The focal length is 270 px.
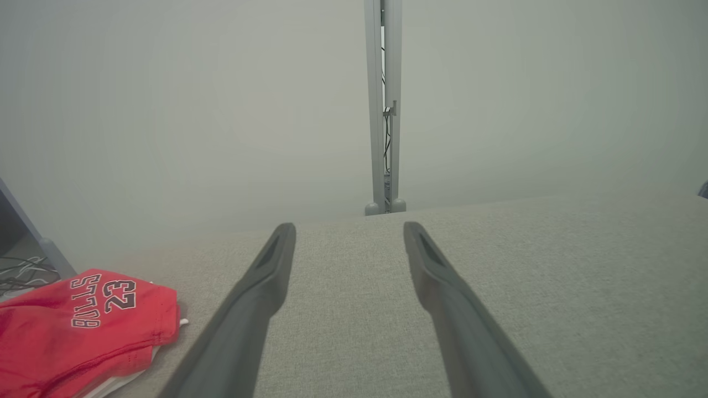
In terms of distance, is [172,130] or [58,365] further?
[172,130]

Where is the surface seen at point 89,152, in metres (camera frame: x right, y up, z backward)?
(-0.636, 0.141, -0.622)

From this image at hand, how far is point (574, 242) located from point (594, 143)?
0.546 metres

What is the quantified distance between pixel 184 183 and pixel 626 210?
915 millimetres

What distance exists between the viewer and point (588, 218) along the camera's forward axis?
40.3 cm

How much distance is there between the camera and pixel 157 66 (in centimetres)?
54.6

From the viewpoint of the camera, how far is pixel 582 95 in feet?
2.090

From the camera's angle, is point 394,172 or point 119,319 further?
point 394,172

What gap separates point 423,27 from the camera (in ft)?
1.819

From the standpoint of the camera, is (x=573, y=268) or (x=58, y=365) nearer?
(x=58, y=365)

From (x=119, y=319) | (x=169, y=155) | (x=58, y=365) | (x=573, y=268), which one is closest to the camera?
(x=58, y=365)

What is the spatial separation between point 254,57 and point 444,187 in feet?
1.820

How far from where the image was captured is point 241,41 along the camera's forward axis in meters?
0.537

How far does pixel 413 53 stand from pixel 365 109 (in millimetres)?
155

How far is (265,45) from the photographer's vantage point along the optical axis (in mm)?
544

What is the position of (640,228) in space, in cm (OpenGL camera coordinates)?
(41.5, -2.5, -37.3)

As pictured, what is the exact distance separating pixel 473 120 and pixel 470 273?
48.1 cm

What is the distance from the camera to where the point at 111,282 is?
0.890 feet

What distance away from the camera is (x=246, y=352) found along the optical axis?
64 millimetres

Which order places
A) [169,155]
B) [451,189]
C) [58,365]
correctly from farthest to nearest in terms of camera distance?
[451,189] → [169,155] → [58,365]

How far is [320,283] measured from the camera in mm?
316

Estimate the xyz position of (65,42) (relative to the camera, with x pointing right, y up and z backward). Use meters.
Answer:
(-0.590, 0.345, -0.508)

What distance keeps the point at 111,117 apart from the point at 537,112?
3.291ft
